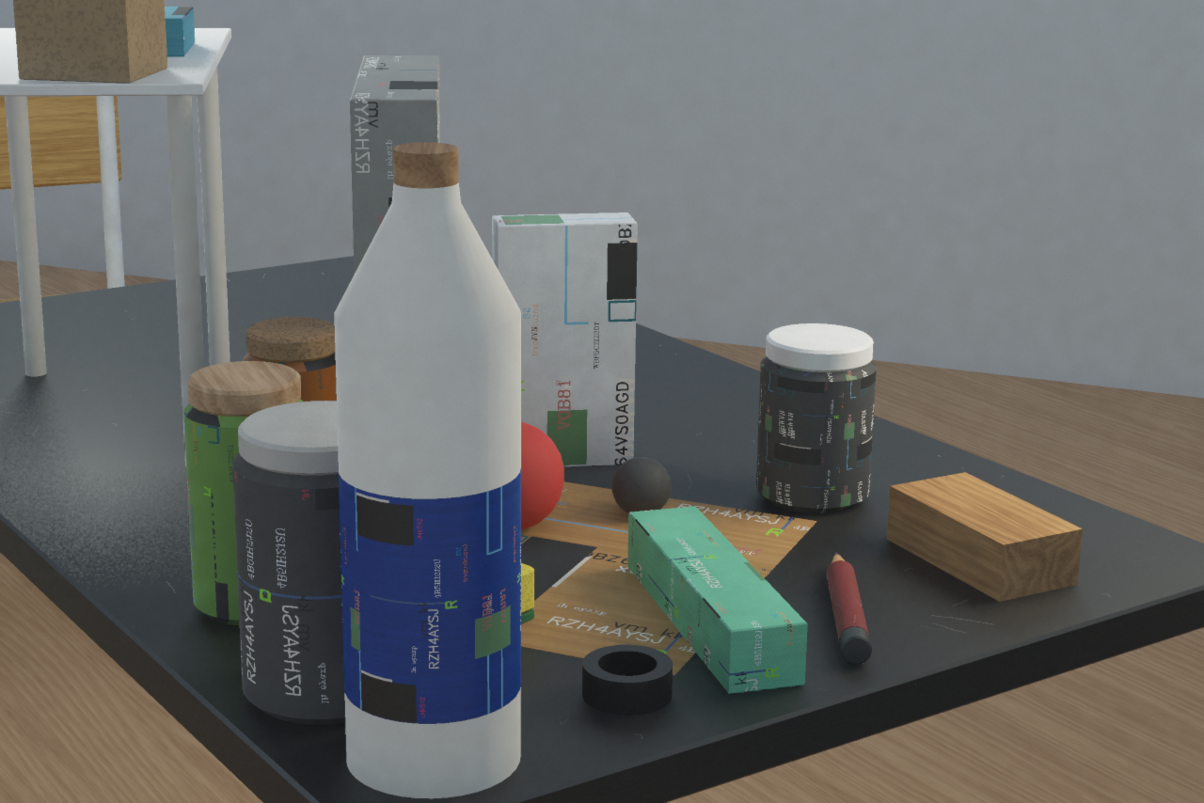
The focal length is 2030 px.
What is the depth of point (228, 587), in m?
1.167
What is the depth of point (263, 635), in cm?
104.8
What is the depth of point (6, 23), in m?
5.325
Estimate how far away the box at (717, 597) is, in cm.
116.0
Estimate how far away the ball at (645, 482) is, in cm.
134.2
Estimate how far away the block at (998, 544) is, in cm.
129.8
